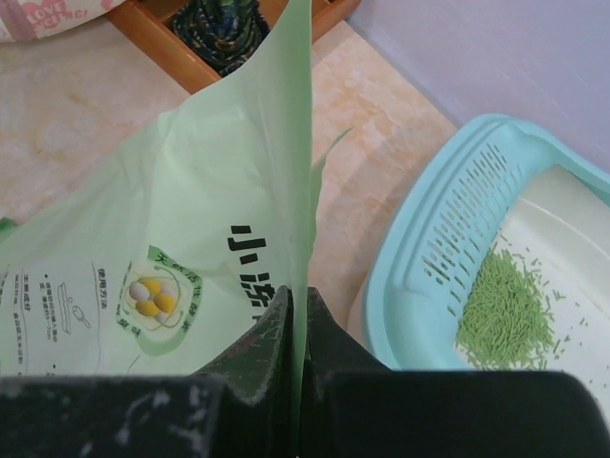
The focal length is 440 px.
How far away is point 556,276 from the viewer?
0.515 metres

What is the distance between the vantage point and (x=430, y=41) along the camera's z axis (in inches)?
20.59

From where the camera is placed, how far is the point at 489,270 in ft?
1.569

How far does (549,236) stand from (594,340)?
5.35 inches

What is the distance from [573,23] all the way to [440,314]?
0.331 m

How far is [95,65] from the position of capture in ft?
1.329

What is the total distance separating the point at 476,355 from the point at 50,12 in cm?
48.5

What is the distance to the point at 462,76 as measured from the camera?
1.738 ft

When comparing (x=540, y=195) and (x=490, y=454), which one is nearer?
(x=490, y=454)

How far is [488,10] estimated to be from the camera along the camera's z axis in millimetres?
458

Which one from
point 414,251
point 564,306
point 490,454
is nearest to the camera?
point 490,454

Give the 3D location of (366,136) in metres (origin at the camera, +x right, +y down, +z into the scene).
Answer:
(0.070, -0.105, 0.490)

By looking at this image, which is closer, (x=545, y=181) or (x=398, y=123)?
(x=545, y=181)

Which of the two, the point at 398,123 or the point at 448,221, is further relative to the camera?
the point at 398,123

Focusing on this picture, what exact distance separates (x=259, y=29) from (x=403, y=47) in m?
0.221

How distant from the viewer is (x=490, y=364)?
44.0 centimetres

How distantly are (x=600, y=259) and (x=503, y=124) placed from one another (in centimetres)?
22.6

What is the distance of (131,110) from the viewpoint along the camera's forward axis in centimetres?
40.3

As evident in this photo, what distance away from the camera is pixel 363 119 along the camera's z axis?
49.6 cm

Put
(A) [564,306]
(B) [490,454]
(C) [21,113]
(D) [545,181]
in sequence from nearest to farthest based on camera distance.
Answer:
(B) [490,454]
(C) [21,113]
(D) [545,181]
(A) [564,306]

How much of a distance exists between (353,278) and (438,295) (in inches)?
4.80

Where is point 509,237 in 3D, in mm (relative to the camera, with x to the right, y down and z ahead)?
(243, 10, 509)

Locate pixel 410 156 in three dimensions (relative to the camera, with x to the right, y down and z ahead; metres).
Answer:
(0.123, -0.084, 0.503)
